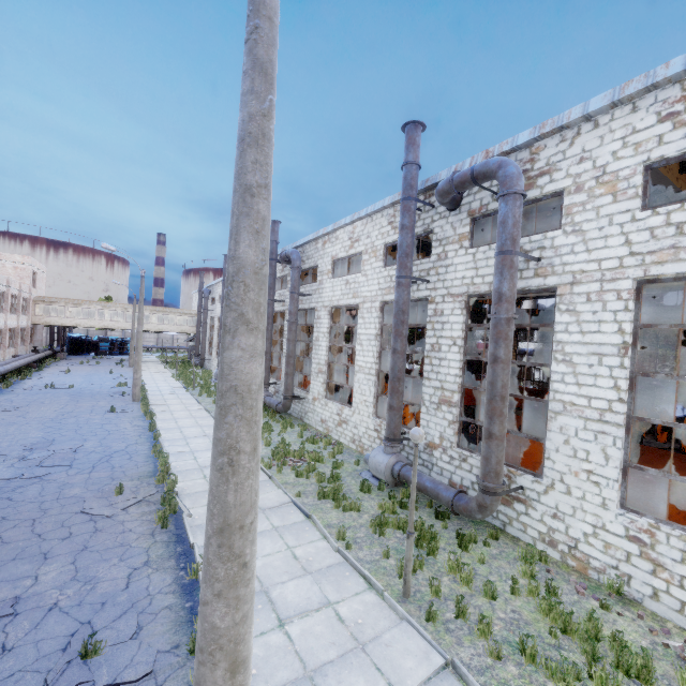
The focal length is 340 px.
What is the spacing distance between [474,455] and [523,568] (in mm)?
3434

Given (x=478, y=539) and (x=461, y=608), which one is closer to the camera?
(x=461, y=608)

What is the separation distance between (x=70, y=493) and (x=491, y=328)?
1320 cm

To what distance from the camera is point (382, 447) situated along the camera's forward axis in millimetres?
12938

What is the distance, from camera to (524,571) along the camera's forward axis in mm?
7836

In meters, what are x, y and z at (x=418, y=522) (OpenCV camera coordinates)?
(2.09, 4.96, 9.48)

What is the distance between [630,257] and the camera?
767 cm

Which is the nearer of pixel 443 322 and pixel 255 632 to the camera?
pixel 255 632

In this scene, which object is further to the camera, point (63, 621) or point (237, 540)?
point (63, 621)

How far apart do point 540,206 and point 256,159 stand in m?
14.9

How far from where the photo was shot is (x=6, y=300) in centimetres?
3309

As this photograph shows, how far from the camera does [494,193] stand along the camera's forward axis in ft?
34.4

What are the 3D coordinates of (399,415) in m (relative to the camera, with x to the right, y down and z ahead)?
(2.02, 2.60, 12.33)

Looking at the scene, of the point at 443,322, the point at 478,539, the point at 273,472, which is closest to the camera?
the point at 478,539

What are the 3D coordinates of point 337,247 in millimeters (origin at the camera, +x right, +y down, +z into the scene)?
(-319, -5183, 18531)

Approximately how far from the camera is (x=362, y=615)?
6484 mm

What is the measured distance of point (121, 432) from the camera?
16.5 meters

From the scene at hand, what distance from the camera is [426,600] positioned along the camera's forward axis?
22.9ft

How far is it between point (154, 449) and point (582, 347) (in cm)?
1526

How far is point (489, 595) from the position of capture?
7105 millimetres

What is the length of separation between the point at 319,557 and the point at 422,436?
4.03 meters

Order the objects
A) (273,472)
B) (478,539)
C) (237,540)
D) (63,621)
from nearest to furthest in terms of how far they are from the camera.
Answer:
(237,540)
(63,621)
(478,539)
(273,472)

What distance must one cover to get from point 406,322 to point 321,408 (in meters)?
8.89
